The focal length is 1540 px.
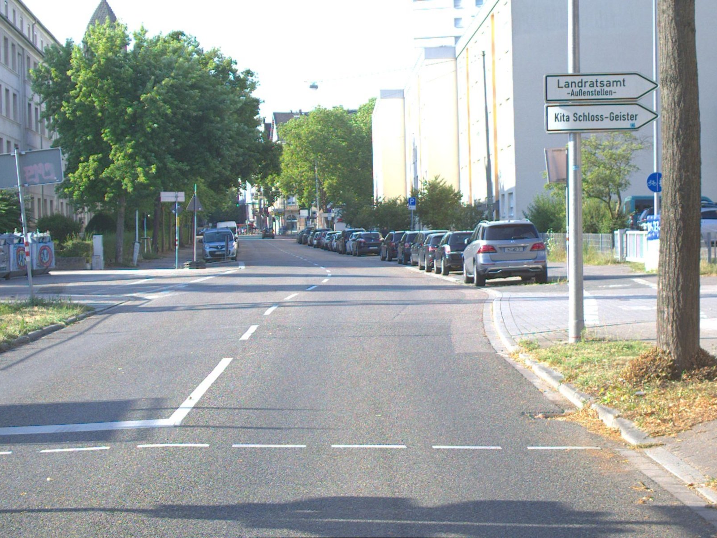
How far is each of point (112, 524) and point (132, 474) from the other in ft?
5.82

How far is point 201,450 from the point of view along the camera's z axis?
10768 millimetres

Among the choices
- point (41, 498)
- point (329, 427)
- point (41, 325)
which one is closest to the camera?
point (41, 498)

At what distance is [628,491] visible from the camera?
9.18 metres

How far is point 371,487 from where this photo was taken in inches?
370

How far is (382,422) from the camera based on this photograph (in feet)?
40.7

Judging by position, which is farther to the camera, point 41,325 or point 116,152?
point 116,152

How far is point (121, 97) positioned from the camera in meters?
67.2

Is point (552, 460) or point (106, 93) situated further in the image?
point (106, 93)

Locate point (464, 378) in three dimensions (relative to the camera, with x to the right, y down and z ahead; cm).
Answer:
(109, 111, 1578)

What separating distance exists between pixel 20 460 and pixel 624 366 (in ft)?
23.4

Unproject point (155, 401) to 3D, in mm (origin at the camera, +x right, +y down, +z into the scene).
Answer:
(-1832, 1192, 13855)

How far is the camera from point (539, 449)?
10982 millimetres

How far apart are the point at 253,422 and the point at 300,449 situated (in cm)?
146

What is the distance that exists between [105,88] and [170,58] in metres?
3.17

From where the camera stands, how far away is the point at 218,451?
35.3 feet

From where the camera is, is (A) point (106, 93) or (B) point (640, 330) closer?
(B) point (640, 330)

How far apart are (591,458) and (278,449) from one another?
2182mm

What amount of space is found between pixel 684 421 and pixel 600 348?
6.03 meters

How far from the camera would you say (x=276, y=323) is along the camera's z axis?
23522 mm

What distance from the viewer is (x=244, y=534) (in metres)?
7.98

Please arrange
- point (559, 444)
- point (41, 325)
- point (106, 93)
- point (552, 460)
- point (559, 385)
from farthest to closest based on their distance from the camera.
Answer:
point (106, 93), point (41, 325), point (559, 385), point (559, 444), point (552, 460)

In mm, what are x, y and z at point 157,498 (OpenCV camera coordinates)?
(-1162, 1320, 8889)
